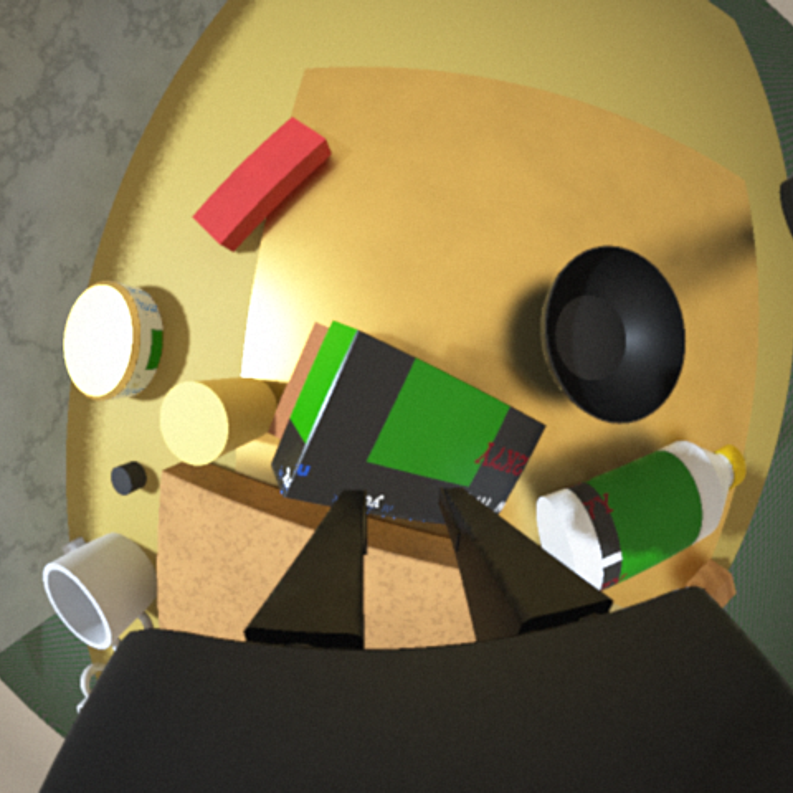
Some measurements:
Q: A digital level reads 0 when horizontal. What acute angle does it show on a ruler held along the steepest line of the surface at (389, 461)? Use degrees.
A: 34
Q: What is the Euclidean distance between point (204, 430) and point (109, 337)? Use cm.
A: 11.7
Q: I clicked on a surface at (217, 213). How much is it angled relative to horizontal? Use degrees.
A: 0
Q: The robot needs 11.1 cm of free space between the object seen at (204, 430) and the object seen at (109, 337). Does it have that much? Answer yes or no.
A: no
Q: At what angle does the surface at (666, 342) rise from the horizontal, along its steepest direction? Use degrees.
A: 67
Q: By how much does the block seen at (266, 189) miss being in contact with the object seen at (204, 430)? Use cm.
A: 8.3
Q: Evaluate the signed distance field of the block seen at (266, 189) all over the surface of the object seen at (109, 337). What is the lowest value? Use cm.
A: 6.5
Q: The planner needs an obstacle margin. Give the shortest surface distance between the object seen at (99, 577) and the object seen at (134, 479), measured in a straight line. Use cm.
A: 5.3
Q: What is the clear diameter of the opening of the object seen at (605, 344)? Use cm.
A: 9.3
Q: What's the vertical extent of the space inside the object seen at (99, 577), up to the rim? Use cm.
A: 6.8
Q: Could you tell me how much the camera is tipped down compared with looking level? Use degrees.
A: 85
